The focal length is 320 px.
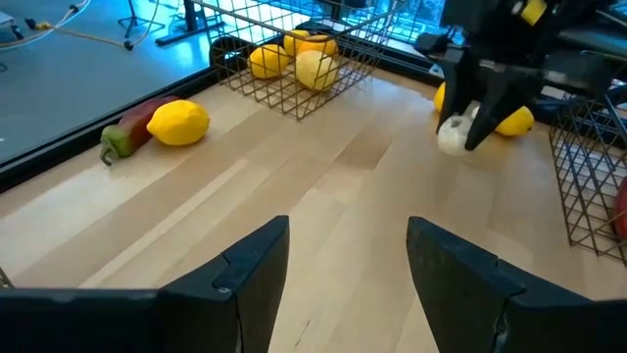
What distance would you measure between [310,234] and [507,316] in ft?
0.830

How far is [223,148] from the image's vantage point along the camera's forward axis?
1.264 feet

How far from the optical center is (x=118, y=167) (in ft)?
1.127

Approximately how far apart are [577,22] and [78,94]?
2.320 metres

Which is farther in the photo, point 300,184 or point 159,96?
point 159,96

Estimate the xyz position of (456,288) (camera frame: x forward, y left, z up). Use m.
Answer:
(0.075, -0.033, -0.026)

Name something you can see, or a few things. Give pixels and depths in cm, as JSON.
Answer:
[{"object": "yellow lemon", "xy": [178, 124], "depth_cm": 35.4}]

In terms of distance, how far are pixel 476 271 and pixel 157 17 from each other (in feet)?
11.306

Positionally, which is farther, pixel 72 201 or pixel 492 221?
pixel 492 221

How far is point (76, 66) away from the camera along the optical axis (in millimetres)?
2094

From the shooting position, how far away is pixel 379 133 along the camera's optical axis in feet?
1.460

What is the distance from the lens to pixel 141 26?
8.710 ft

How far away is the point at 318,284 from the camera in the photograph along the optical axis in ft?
0.883

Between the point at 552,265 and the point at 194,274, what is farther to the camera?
the point at 552,265

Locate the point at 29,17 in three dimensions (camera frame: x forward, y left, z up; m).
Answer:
(2.538, 2.307, 1.308)

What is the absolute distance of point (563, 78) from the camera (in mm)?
250

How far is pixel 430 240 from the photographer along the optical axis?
0.285 feet

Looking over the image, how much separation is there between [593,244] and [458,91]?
220 mm
